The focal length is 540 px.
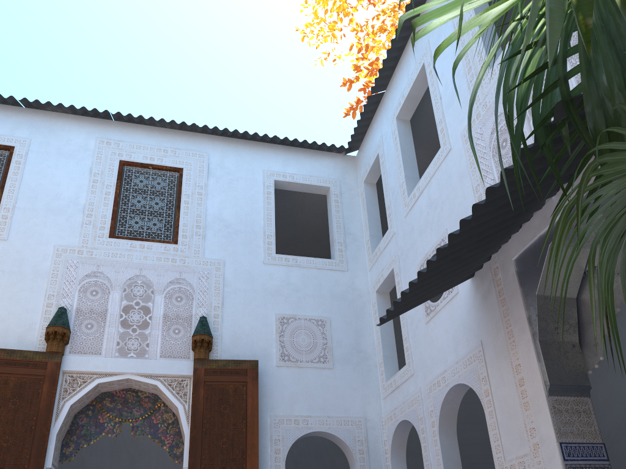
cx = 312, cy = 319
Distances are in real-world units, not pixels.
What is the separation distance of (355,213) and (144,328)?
2.67 m

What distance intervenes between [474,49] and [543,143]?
2440 mm

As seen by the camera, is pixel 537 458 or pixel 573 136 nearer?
pixel 573 136

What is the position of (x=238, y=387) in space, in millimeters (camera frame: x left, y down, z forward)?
(660, 604, 4721)

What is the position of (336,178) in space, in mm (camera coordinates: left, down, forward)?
(-273, -1638, 6216)

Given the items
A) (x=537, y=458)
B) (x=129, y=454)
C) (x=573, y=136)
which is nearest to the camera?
(x=573, y=136)

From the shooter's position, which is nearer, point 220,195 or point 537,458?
point 537,458

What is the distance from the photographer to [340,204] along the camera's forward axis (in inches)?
238

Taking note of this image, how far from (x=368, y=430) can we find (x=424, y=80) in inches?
128

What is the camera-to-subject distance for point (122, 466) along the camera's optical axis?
6441 millimetres

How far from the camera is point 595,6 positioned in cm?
168

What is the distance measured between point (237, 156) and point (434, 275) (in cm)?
373

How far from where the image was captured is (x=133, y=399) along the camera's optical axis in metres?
4.83

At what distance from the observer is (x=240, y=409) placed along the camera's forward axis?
464 centimetres

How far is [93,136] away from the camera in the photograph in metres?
5.63

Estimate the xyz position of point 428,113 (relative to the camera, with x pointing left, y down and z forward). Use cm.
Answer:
(-127, -227, 589)

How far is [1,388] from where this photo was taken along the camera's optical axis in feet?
13.9

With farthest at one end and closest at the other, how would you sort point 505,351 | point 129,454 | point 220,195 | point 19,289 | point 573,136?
point 129,454
point 220,195
point 19,289
point 505,351
point 573,136

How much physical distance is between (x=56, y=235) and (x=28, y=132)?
4.20 ft

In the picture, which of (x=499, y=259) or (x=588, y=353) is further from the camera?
(x=499, y=259)

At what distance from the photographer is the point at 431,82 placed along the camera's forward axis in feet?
14.7

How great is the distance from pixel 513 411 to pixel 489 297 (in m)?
0.75

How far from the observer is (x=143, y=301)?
496cm
